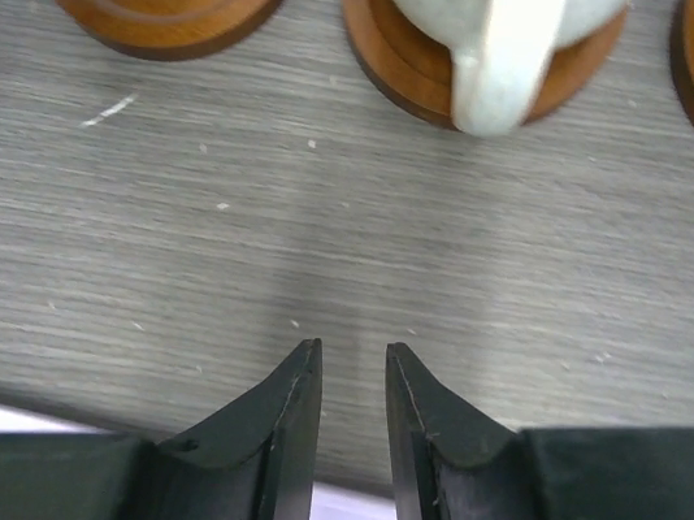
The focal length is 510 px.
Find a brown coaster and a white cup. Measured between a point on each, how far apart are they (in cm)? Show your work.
Brown coaster: pixel (148, 16), depth ≈ 19.5 cm
White cup: pixel (503, 25), depth ≈ 11.4 cm
Offset across the image ≈ 12.3 cm
Depth offset = 19.5 − 11.4 = 8.1 cm
Total distance = √(offset across the image² + depth offset²) = √(12.3² + 8.1²) = 14.7 cm
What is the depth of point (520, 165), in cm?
19.7
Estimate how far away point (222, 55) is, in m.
0.204
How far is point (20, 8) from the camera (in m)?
0.207
